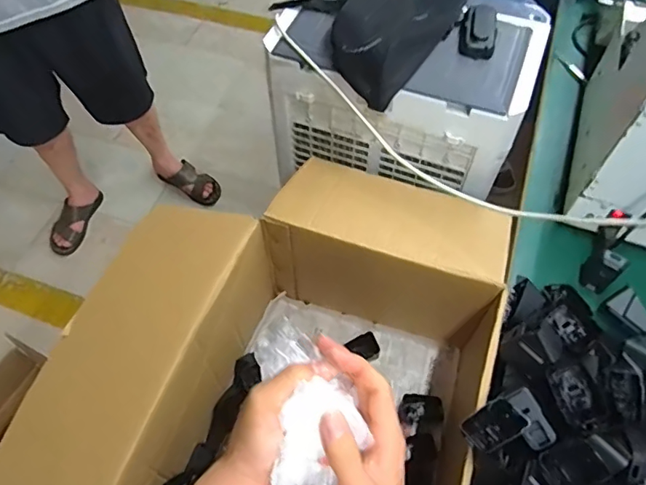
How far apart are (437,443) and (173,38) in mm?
2302

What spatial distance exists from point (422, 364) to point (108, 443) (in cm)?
57.5

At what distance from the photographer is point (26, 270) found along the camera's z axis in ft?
5.91

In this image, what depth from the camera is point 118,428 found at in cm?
59.0

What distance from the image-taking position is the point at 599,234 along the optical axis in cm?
79.4

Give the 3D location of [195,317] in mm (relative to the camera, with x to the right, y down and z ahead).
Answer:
(-172, 101, 679)

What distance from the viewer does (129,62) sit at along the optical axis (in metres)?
1.35

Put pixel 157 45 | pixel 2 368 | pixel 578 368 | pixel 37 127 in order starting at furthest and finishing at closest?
pixel 157 45
pixel 37 127
pixel 2 368
pixel 578 368

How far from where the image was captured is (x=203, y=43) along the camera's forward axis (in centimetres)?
256.4

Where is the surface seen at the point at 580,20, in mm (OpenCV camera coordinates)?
(554, -478, 1114)

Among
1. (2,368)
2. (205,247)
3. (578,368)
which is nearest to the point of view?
(578,368)

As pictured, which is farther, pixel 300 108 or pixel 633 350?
pixel 300 108

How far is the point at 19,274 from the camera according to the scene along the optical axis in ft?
5.70

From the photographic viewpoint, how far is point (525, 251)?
0.83 meters

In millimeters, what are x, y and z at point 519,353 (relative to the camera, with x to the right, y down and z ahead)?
(252, 143, 657)

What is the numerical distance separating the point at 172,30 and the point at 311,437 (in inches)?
100.52

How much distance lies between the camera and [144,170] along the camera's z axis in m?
1.97

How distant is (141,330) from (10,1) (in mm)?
848

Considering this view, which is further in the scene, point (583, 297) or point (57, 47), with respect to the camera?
point (57, 47)

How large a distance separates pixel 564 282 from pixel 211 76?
213.0cm

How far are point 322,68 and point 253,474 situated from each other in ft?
2.22

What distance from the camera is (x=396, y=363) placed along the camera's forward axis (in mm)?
951

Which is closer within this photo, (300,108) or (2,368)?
(300,108)
